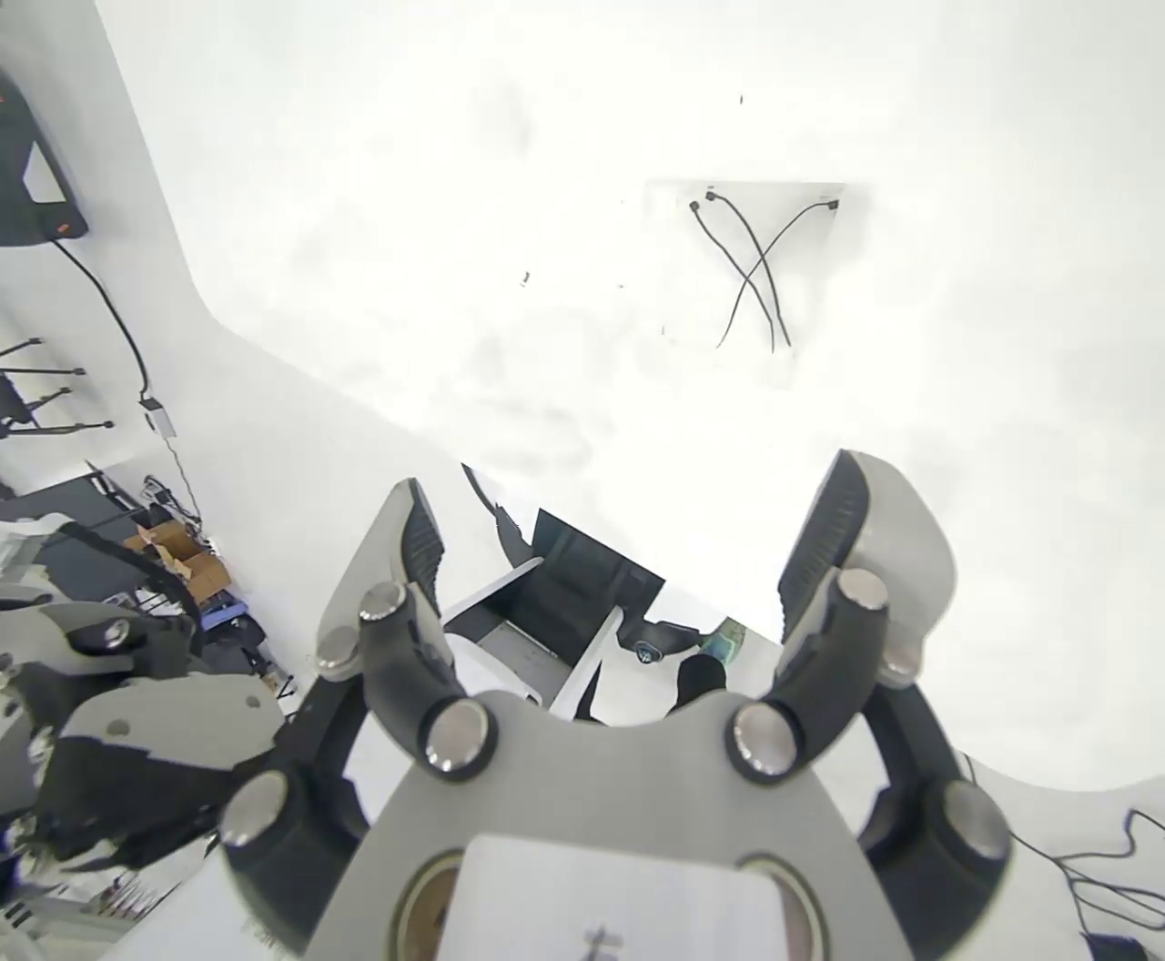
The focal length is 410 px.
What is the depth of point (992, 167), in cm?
17.2
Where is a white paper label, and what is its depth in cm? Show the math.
Pixel: (523, 899)
Edges: (452, 897), (780, 897)
Apparent size = 780 - 452 = 328 px
True size ≈ 3.6 cm
Depth = focal length × true size / apparent size = 410 × 3.6 / 328 = 4.5 cm
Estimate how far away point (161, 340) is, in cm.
218.1
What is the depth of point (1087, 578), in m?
0.226
